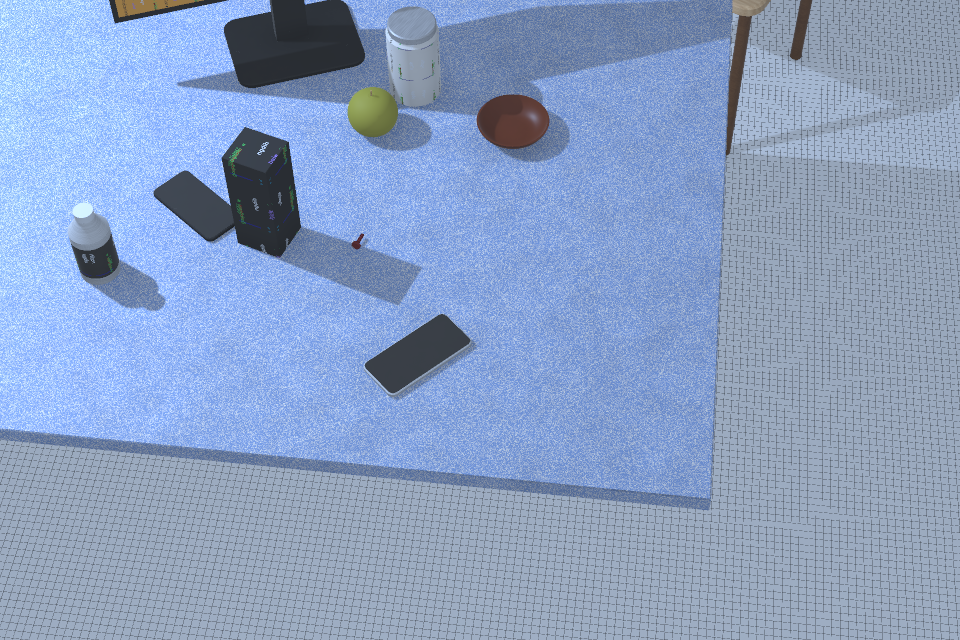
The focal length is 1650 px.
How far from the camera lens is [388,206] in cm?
261.1

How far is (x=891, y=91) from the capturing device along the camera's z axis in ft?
13.118

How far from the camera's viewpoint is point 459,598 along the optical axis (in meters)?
3.175

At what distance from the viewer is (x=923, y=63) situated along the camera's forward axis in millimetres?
4056

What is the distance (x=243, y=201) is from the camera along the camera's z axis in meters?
2.474

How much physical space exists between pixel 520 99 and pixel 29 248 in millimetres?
822

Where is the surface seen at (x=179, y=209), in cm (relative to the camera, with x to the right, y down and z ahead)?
(-47.3, -17.4, 260.1)

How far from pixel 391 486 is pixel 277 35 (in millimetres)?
982

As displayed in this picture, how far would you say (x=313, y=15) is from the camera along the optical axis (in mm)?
2869

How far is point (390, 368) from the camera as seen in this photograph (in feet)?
7.903

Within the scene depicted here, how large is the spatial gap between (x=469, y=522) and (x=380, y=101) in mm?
989

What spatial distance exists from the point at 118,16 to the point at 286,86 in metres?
0.296

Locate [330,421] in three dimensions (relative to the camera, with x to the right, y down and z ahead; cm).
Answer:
(-21.4, 14.5, 236.3)

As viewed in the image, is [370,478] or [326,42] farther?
[370,478]

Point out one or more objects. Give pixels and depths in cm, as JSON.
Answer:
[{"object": "bottle", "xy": [93, 245], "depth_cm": 244.9}, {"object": "jar", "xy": [413, 56], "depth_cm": 264.8}]

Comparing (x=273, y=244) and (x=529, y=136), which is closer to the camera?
(x=273, y=244)

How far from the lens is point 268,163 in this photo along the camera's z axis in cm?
240.5

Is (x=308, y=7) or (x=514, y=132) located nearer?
(x=514, y=132)
